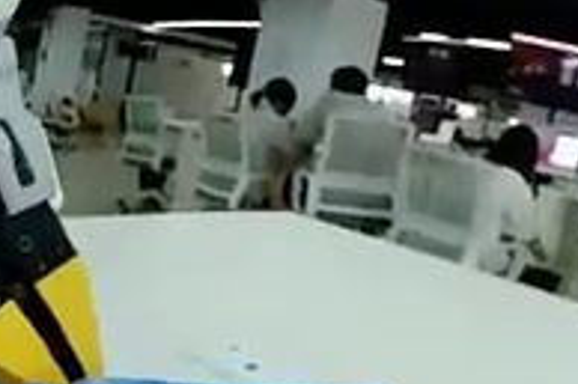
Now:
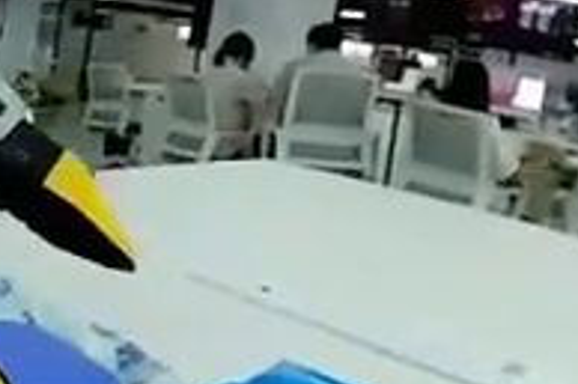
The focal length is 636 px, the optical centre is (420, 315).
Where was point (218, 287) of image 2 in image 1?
[202, 360]
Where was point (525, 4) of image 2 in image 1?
[566, 60]
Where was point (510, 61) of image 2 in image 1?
[549, 117]
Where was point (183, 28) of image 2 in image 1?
[225, 65]
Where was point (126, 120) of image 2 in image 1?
[161, 155]
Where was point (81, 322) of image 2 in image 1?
out of view
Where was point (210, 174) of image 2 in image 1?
[224, 225]
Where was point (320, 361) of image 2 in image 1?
out of view
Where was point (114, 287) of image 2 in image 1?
hidden
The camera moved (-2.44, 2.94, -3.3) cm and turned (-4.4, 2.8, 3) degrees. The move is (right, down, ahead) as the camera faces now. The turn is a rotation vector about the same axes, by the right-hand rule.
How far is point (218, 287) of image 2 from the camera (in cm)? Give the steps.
In image 1: (202, 360)
Lens distortion: too large to triangulate
Depth ~ 46.9 cm
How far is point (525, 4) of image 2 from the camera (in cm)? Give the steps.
In image 1: (566, 60)
Lens distortion: too large to triangulate
Depth ~ 328.2 cm
